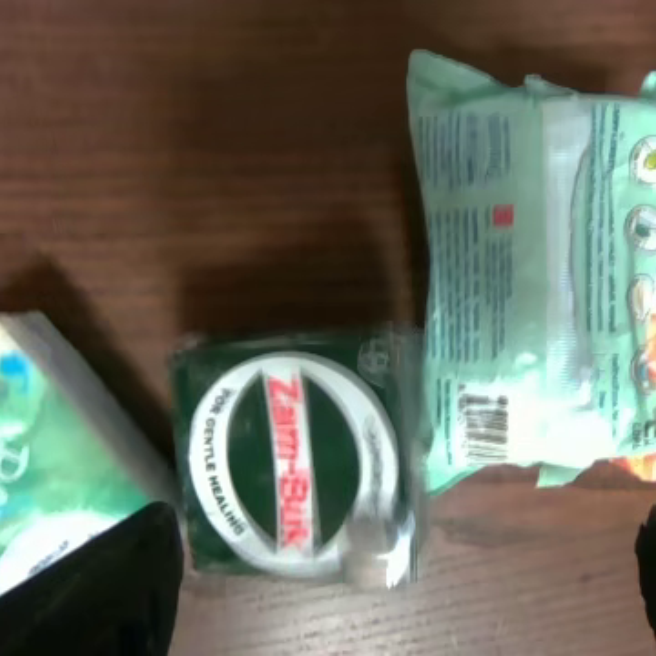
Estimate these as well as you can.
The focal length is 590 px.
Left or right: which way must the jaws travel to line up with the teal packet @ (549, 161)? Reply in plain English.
For alignment with the teal packet @ (549, 161), the direction of travel is right.

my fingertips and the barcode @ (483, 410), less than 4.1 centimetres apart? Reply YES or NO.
NO

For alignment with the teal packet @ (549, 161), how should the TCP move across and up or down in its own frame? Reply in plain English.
Aligning the claw with the teal packet @ (549, 161) in gripper coordinates takes 3.7 centimetres to the right and 4.5 centimetres up.

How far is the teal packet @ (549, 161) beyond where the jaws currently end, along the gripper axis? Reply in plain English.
Along where the gripper points, the separation between its tips and the teal packet @ (549, 161) is 8.1 centimetres.

